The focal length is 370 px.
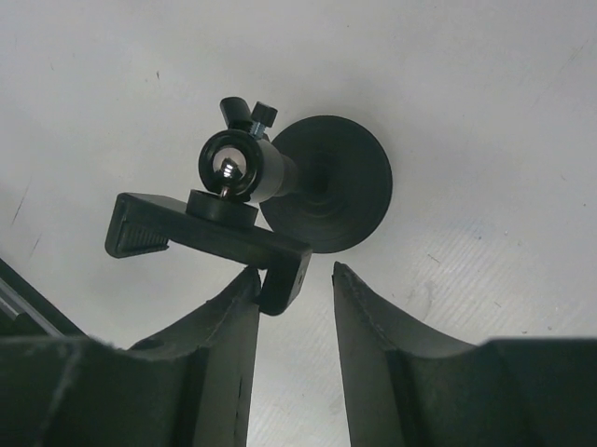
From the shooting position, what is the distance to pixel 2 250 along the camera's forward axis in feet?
1.34

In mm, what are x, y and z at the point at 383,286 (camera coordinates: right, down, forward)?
(68, 47, 296)

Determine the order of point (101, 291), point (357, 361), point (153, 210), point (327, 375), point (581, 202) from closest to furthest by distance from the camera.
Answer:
point (357, 361), point (153, 210), point (581, 202), point (327, 375), point (101, 291)

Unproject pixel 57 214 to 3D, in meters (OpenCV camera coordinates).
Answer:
(-0.258, -0.015, 0.384)

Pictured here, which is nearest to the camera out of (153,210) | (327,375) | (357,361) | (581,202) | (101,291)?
(357,361)

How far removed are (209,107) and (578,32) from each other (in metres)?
0.29

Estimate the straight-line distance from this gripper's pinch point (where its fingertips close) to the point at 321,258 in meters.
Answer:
0.16

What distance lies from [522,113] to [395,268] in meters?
0.15

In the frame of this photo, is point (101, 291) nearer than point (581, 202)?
No

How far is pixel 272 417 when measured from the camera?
32.8cm

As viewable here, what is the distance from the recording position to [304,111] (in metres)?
0.31

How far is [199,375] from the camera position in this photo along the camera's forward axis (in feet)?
0.20

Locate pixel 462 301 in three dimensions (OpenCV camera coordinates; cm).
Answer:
(12.6, 5.6, 28.0)

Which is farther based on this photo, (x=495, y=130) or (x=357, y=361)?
(x=495, y=130)

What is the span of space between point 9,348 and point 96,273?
0.39m

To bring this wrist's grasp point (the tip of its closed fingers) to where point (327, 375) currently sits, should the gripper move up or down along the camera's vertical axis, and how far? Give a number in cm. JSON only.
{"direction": "down", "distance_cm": 10.9}

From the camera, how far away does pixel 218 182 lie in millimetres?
138

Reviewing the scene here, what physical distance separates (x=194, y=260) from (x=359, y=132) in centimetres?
18.8

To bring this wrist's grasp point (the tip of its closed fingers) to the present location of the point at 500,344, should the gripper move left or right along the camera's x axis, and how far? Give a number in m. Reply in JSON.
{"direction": "right", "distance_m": 0.020}

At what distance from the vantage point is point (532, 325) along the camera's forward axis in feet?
0.88

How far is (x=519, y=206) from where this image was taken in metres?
0.27

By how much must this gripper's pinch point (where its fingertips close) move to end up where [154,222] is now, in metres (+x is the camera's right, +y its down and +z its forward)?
(-0.052, -0.020, -0.017)

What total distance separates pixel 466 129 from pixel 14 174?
1.507 feet

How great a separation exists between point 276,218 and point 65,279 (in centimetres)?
25.2

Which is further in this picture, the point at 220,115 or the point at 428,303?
the point at 220,115

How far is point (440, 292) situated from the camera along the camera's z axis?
284mm

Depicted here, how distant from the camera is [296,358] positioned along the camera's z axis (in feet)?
1.05
